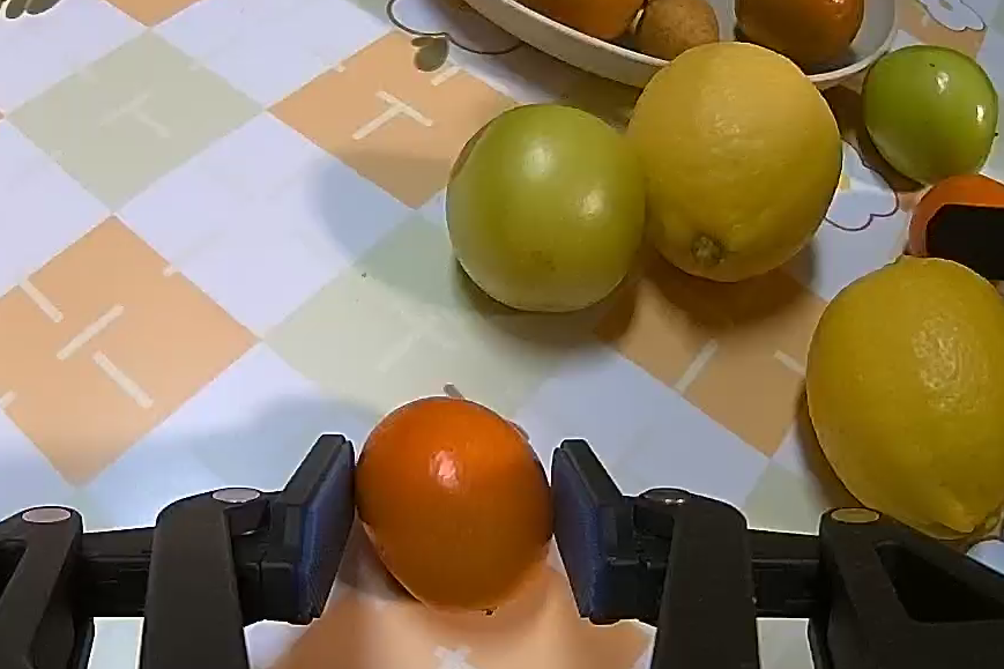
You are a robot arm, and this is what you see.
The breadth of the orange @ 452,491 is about 3.7 centimeters.
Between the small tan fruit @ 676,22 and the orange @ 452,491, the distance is 17.6 centimeters.
